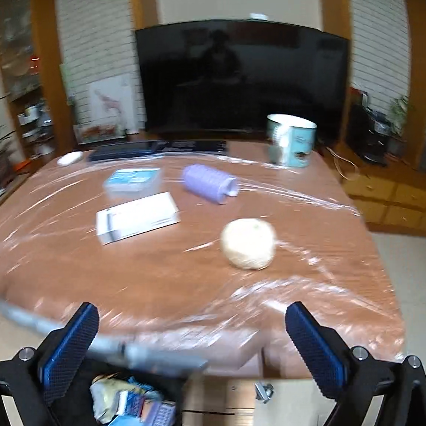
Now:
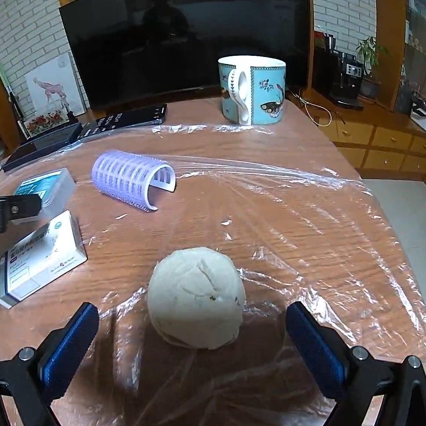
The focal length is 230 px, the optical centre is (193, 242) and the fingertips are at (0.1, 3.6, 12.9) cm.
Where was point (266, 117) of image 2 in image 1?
[297, 162]
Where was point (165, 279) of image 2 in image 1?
[235, 229]
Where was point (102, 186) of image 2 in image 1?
[188, 184]
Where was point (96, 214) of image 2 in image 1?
[181, 200]
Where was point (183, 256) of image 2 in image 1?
[245, 221]
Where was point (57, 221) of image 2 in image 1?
[158, 196]
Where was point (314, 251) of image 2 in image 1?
[316, 237]
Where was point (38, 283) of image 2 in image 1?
[138, 230]
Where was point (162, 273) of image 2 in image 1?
[232, 226]
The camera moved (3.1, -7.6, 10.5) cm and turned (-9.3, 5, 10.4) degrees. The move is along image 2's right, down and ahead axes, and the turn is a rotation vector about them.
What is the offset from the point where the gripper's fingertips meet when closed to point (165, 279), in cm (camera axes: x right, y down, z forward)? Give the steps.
Same point in image 1: (235, 229)
Lens distortion: small
With the camera's turn undone = (235, 229) rotated by (9.3, -5, -10.4) degrees = (209, 186)
Disparity in y = 186 - 279 = -93 px
Pixels from centre = 186 - 242 = -56 px
Depth = (focal length · move down - pixels from centre · move ahead) / disparity = (230 · (-7.6) - (-56) · 10.5) / (-93) = (-1748 - (-588)) / (-93) = -1160 / (-93) = 12.5 cm
Right of the camera = (x - centre x) · depth / focal length = (165 - 193) · 12.5 / 230 = -1.5 cm
Down from the camera = (y - centre y) · depth / focal length = (279 - 242) · 12.5 / 230 = 2.0 cm
From the fingertips = (right, down, depth) - fingertips = (-1.5, 2.0, 12.5) - (0.1, 3.6, 12.9) = (-1.6, -1.6, -0.4) cm
Is that point where the fingertips would close? maybe
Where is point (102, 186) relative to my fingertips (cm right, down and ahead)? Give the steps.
Same point in image 1: (188, 184)
Lens distortion: too large to triangulate
Depth ≈ 19.2 cm
Right of the camera ≈ -8.2 cm
Down from the camera ≈ -5.1 cm
From the fingertips = (right, down, depth) - fingertips = (-8.2, -5.1, 19.2) - (0.1, 3.6, 12.9) = (-8.3, -8.7, 6.3) cm
Is that point where the fingertips would close? no
